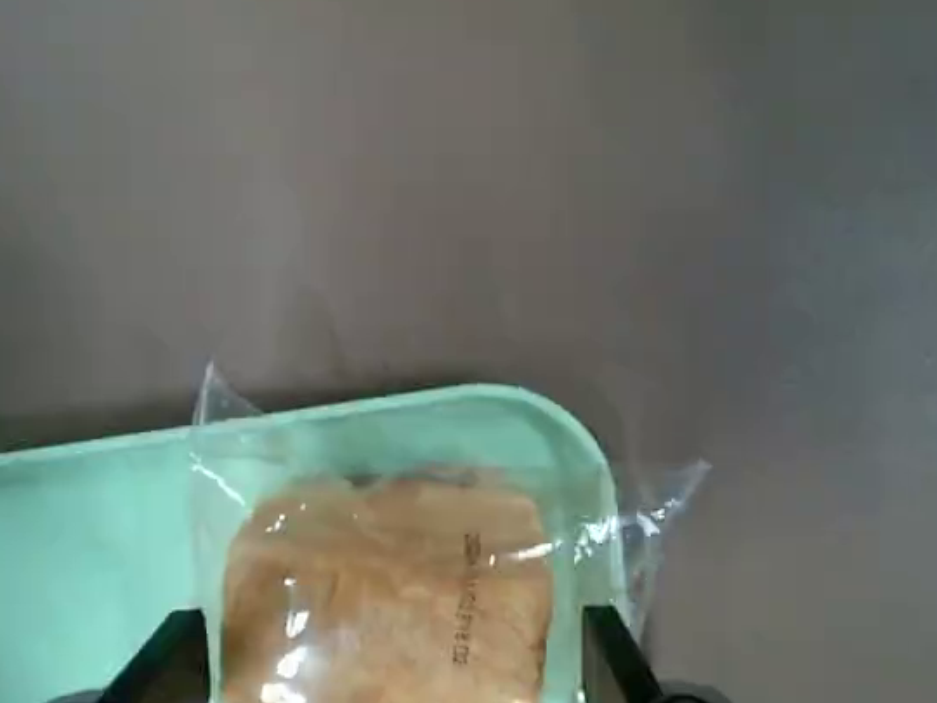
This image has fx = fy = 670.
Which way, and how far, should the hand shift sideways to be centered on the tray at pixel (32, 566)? left 11.1 cm
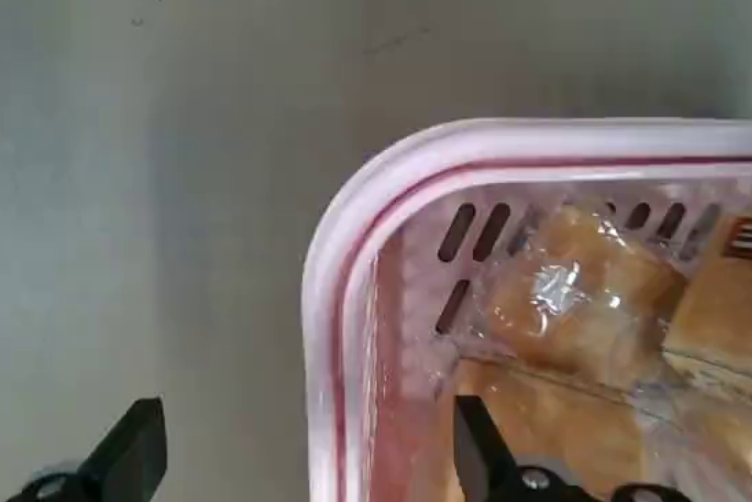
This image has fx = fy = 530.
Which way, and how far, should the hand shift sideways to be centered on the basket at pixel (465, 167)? right 3.9 cm
